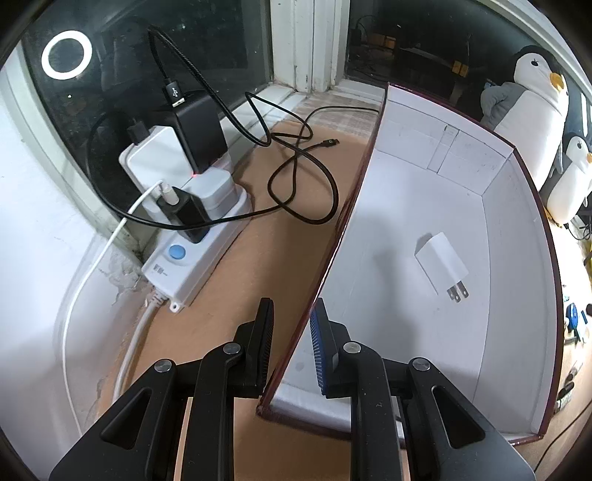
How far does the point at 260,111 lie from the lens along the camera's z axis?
1.036 ft

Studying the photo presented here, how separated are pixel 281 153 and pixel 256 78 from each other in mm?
174

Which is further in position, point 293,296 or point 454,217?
point 454,217

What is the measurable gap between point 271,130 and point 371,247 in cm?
22.5

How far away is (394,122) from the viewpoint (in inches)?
9.09

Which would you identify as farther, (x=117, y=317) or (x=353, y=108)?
(x=353, y=108)

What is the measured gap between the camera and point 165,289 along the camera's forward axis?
16.3 cm

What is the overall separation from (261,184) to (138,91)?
17.5cm

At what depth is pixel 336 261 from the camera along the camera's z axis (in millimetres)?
200

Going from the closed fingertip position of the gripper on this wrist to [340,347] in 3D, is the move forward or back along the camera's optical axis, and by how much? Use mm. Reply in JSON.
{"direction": "back", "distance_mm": 51}

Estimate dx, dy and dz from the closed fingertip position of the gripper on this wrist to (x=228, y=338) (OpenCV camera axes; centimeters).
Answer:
(-5.2, 4.2, 4.0)

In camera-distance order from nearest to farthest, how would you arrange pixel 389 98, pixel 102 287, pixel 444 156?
pixel 102 287
pixel 389 98
pixel 444 156

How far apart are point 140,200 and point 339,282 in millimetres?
166

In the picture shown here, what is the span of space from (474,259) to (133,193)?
1.260 ft

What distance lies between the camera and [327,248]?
0.211 meters

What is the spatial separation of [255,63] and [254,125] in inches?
4.93

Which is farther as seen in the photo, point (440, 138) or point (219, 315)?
point (440, 138)

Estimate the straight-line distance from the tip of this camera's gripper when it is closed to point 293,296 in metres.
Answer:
0.059

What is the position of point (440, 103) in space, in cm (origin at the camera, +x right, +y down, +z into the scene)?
(17.1, -16.2, 18.2)

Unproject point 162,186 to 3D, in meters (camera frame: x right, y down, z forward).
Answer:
(-0.091, -0.041, 0.138)

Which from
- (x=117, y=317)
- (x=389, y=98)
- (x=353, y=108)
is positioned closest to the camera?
(x=117, y=317)

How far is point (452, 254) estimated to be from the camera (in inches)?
6.45

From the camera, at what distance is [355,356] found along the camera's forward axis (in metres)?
0.074

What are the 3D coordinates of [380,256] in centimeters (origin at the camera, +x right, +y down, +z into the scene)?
(8.3, 1.1, 20.2)

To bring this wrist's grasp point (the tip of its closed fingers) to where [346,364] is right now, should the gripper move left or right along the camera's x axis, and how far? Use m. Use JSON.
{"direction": "right", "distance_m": 0.020}

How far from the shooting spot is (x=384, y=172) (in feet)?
0.849

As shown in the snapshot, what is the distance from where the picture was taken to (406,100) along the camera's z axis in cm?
19.9
